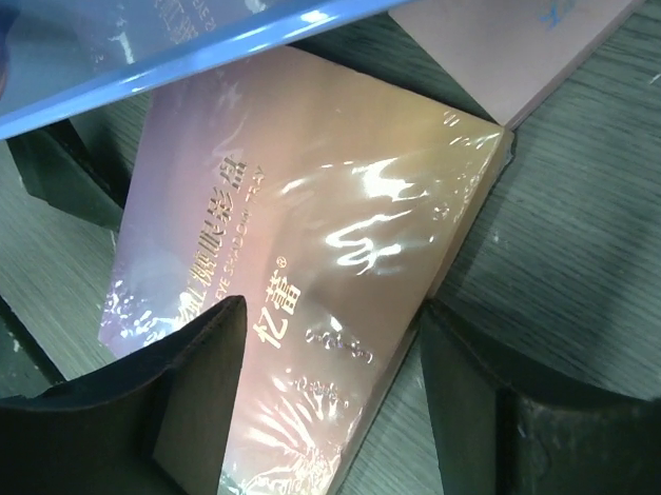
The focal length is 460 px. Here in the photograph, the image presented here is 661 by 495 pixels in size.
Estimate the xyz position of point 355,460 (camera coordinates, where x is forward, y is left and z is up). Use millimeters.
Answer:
(172, -10, -81)

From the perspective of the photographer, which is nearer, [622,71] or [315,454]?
[622,71]

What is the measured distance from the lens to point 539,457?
0.057 m

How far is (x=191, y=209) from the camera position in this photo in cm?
19.2

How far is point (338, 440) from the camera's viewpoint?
6.33 inches

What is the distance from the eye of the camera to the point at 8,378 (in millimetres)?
333

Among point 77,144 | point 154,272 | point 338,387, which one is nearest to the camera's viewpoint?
point 338,387

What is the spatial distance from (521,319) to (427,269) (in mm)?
31

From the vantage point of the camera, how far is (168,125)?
7.80 inches

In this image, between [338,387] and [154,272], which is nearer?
[338,387]

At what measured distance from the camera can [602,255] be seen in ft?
0.398

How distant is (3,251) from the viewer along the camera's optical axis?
0.323 metres

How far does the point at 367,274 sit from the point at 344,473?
0.262 ft

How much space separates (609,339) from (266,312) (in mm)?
112

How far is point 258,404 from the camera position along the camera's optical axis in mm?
179

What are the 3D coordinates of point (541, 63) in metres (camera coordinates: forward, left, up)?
(0.119, -0.056, 0.049)

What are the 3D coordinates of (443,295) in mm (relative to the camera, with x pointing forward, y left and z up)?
(147, -37, -16)

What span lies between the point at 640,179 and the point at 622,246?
0.058 feet

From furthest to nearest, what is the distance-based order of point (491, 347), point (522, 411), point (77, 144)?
point (77, 144)
point (491, 347)
point (522, 411)

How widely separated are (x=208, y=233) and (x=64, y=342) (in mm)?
168

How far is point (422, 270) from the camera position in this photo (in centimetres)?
14.0

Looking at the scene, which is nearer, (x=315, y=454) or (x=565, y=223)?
(x=565, y=223)

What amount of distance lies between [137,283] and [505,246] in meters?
0.165
